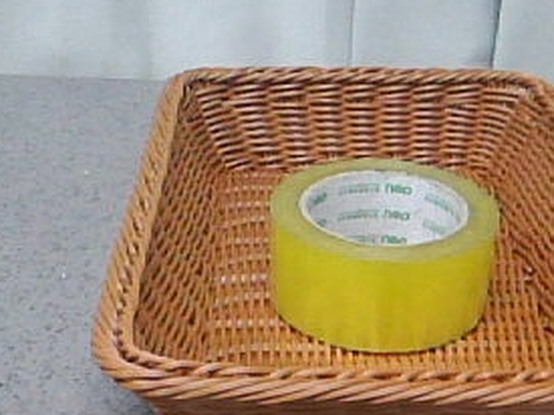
Estimate the width of the tape: is it above 20 cm? (Y/N)
Answer:
N
Would the tape have to shift to the right or to the left to be centred horizontally in the shot?
Answer:
Left
